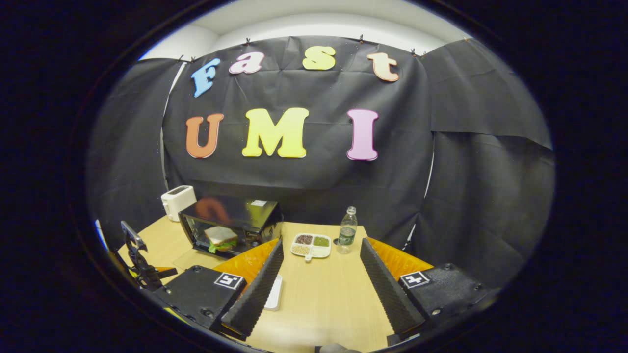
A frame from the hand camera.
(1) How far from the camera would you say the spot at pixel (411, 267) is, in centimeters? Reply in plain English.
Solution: The depth of the spot at pixel (411, 267) is 7.8 cm.
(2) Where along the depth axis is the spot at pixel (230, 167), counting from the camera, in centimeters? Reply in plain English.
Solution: The camera sees the spot at pixel (230, 167) at a depth of 79.6 cm.
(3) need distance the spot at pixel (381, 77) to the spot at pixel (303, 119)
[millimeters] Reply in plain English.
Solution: The straight-line distance between the spot at pixel (381, 77) and the spot at pixel (303, 119) is 537 mm.
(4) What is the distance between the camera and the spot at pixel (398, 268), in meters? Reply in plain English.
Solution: The spot at pixel (398, 268) lies at roughly 0.083 m from the camera.
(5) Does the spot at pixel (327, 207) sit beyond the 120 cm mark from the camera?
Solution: No
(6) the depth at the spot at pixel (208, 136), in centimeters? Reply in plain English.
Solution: The distance from the camera to the spot at pixel (208, 136) is 75.0 cm.
